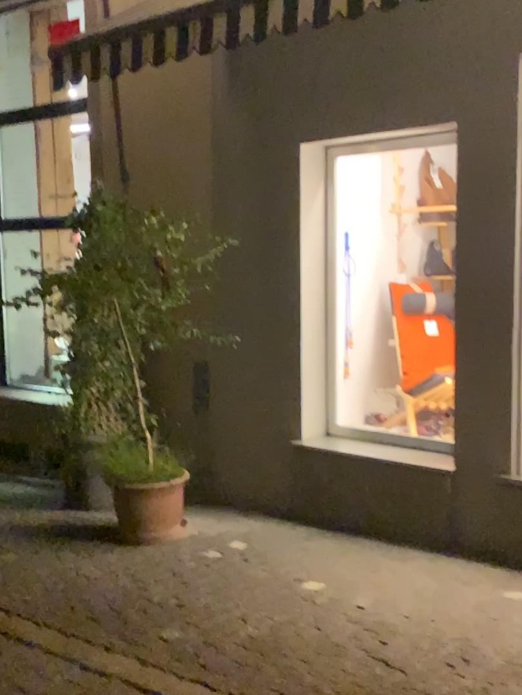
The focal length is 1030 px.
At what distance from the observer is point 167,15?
15.8 feet

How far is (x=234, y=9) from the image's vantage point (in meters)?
4.48

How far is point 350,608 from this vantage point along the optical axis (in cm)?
466

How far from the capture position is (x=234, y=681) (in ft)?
13.0

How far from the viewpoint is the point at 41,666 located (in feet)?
13.7

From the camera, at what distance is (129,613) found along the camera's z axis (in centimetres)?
475
